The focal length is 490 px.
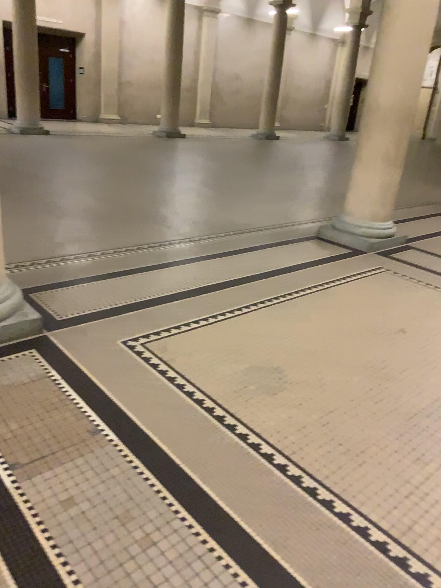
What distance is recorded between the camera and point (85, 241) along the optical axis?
4.62 m

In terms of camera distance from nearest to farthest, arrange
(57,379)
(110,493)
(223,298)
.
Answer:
(110,493), (57,379), (223,298)

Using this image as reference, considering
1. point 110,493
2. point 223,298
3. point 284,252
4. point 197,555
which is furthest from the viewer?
point 284,252

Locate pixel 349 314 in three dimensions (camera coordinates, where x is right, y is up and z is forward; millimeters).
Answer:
(951, -199, 3590)

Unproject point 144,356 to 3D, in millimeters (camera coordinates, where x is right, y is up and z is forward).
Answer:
(-428, -391, 2791)

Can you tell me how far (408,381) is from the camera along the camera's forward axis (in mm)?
2812

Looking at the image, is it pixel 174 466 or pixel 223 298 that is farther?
pixel 223 298

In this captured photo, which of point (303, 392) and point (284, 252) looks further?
point (284, 252)

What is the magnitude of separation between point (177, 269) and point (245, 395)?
187 centimetres

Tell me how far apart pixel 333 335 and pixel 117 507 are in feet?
6.31

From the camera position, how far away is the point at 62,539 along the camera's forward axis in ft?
5.38

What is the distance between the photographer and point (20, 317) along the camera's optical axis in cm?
287

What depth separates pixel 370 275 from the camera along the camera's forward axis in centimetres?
443

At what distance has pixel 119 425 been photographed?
7.27 feet

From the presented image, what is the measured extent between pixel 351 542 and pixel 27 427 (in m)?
1.40

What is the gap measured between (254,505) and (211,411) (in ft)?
1.97

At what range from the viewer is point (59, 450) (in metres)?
2.03

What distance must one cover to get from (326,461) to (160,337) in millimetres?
1300

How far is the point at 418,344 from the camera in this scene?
10.7ft

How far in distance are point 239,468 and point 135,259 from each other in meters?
2.63

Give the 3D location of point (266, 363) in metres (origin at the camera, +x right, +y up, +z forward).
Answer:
(0.27, -0.44, 2.86)

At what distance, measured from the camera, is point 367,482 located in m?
2.02
